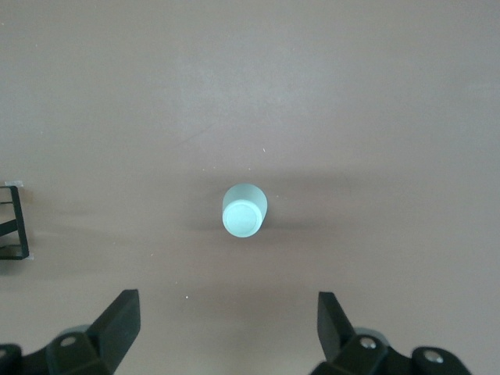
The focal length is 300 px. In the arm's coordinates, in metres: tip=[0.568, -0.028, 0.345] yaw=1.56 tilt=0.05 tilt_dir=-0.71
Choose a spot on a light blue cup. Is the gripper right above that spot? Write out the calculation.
Light blue cup: pixel (245, 202)
Spot straight below the gripper: (249, 200)
Gap right in the picture ≈ -0.004 m
Gap up in the picture ≈ -0.002 m
Picture right, in the arm's axes = (cos(yaw), sin(yaw)) = (cos(1.56), sin(1.56)) = (0.011, 1.000)
Picture up, in the arm's axes = (-sin(yaw), cos(yaw)) = (-1.000, 0.011)
Move = gap right * picture right + gap up * picture up = -0.004 * (0.011, 1.000) + (-0.002) * (-1.000, 0.011) = (0.002, -0.004) m
Target = tip + move = (0.568, -0.028) + (0.002, -0.004) = (0.570, -0.032) m
Distance to move = sqrt(0.002^2 + (-0.004)^2) = 0.004 m
Lined up (within 0.02 m)? 0.004 < 0.02, so yes
